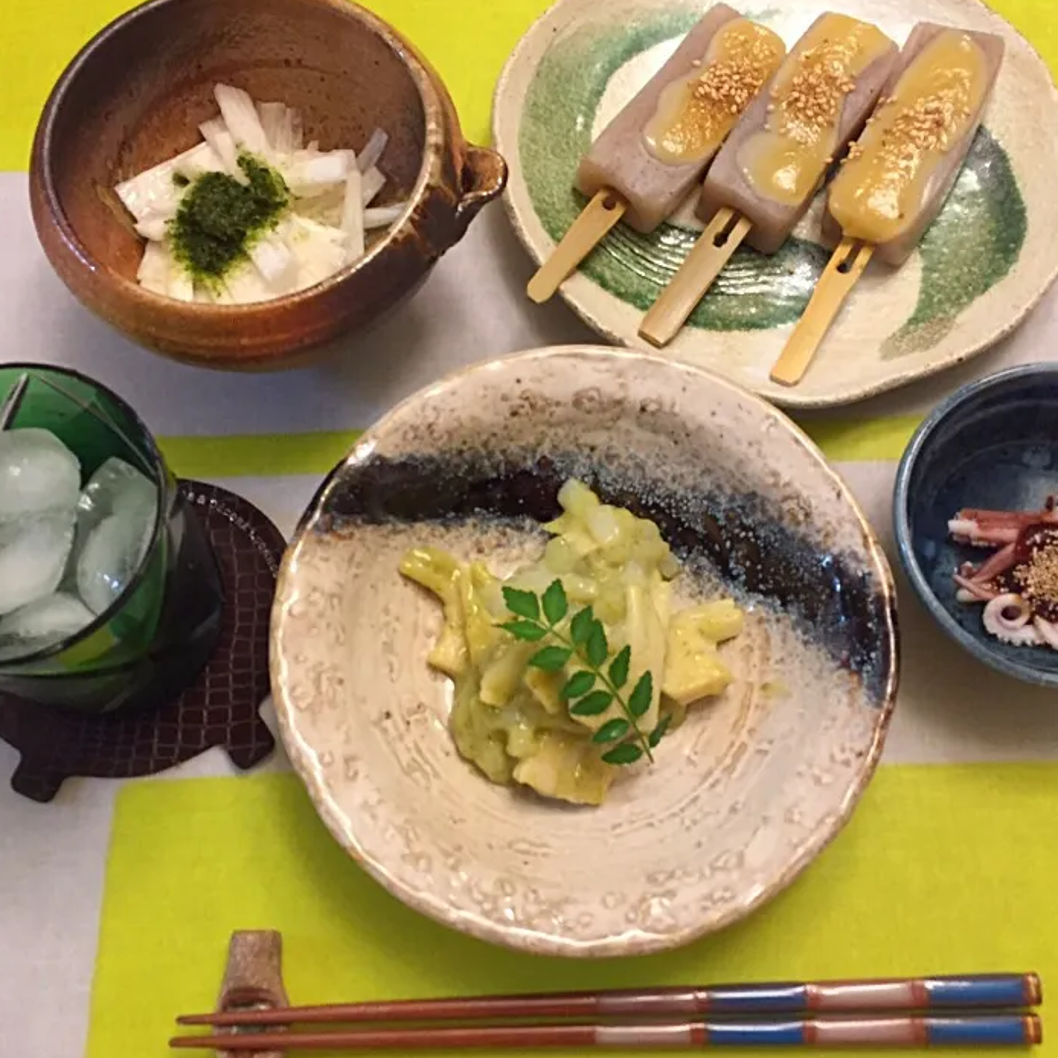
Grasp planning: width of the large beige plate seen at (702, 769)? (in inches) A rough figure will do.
6 inches

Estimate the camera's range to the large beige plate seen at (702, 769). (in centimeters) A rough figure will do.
46 centimeters

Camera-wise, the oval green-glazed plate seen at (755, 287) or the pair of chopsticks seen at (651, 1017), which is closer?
The pair of chopsticks

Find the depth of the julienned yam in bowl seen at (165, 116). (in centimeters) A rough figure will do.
50 centimeters

